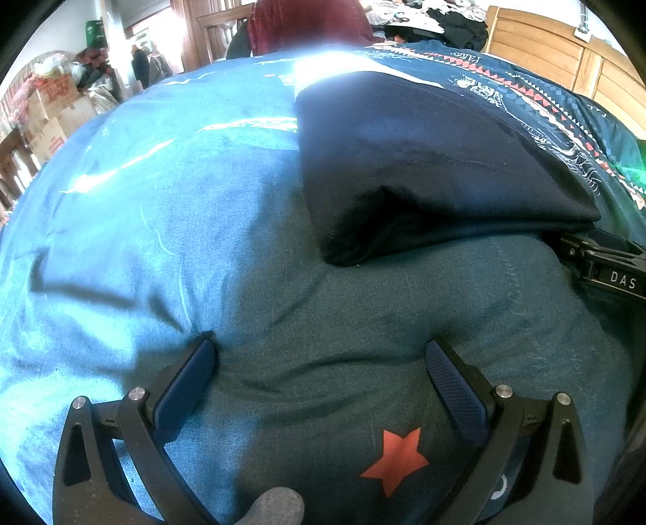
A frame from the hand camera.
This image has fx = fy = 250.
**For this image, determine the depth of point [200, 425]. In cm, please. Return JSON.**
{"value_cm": 7.5}

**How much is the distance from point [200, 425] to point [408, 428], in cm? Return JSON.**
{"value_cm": 8.1}

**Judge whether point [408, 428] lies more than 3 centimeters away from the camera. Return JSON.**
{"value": true}

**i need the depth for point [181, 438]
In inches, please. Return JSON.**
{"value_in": 2.8}

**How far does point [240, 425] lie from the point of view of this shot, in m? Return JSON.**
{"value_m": 0.076}

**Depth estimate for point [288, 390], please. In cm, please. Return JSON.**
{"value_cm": 8.4}

